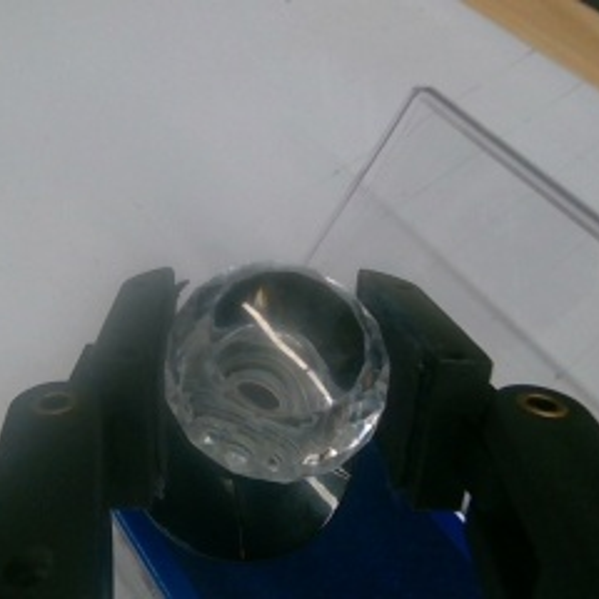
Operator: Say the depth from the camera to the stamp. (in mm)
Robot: 84 mm
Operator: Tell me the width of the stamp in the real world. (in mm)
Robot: 31 mm
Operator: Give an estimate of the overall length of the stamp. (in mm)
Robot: 53 mm
